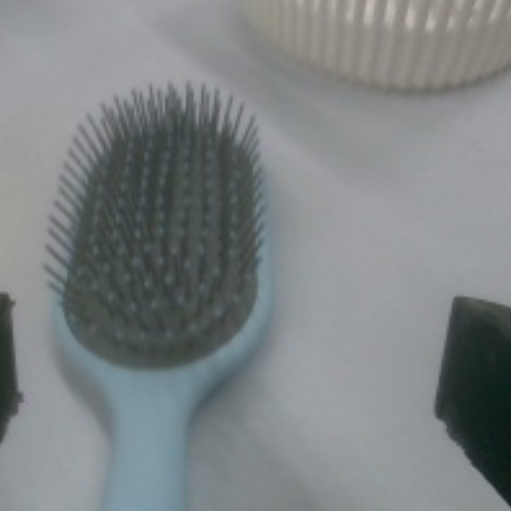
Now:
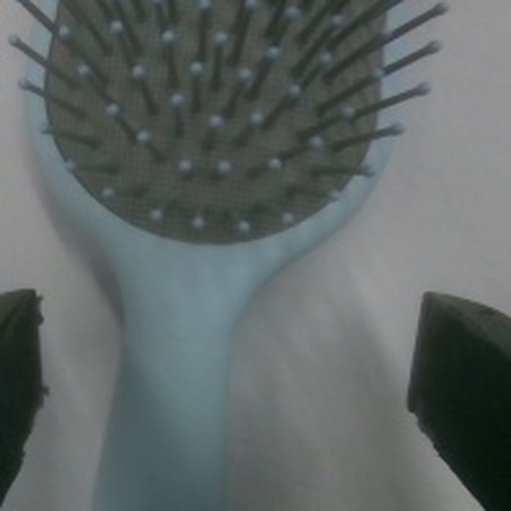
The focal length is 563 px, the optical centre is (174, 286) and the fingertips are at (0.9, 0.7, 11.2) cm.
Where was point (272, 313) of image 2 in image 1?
[220, 428]
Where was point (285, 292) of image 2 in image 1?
[227, 413]
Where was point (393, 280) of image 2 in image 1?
[305, 395]
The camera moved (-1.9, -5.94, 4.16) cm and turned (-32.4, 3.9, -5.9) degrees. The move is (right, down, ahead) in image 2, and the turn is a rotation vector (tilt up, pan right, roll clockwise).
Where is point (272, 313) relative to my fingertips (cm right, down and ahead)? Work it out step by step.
In image 1: (220, 428)
Lens distortion: small
Corrected for the turn = (220, 428) rotated by (32.4, -3.9, 5.9) degrees = (183, 103)
Parallax in y = 103 − 313 = -210 px
Pixels from centre = 103 − 286 = -183 px
Depth = (focal length × move down − pixels from centre × move ahead) ÷ parallax = (563 × (-5.94) − (-183) × 4.16) ÷ (-210) = (-3344.22 − (-761.28)) ÷ (-210) = -2582.94 ÷ (-210) = 12.3 cm
Right of the camera = (x − centre x) × depth ÷ focal length = (272 − 174) × 12.3 ÷ 563 = 2.1 cm
Down from the camera = (y − centre y) × depth ÷ focal length = (313 − 286) × 12.3 ÷ 563 = 0.6 cm
From the fingertips = (right, down, depth) − fingertips = (2.1, 0.6, 12.3) − (0.9, 0.7, 11.2) = (1.2, -0.1, 1.1) cm
Would closing now pinch that exact spot? maybe
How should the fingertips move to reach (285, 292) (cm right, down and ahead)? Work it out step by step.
In image 1: (227, 413)
Lens distortion: small
Corrected for the turn = (227, 413) rotated by (32.4, -3.9, 5.9) degrees = (192, 88)
Parallax in y = 88 − 292 = -204 px
Pixels from centre = 88 − 286 = -198 px
Depth = (focal length × move down − pixels from centre × move ahead) ÷ parallax = (563 × (-5.94) − (-198) × 4.16) ÷ (-204) = (-3344.22 − (-823.68)) ÷ (-204) = -2520.54 ÷ (-204) = 12.4 cm
Right of the camera = (x − centre x) × depth ÷ focal length = (285 − 174) × 12.4 ÷ 563 = 2.4 cm
Down from the camera = (y − centre y) × depth ÷ focal length = (292 − 286) × 12.4 ÷ 563 = 0.1 cm
From the fingertips = (right, down, depth) − fingertips = (2.4, 0.1, 12.4) − (0.9, 0.7, 11.2) = (1.5, -0.6, 1.2) cm
Would closing now pinch that exact spot? maybe
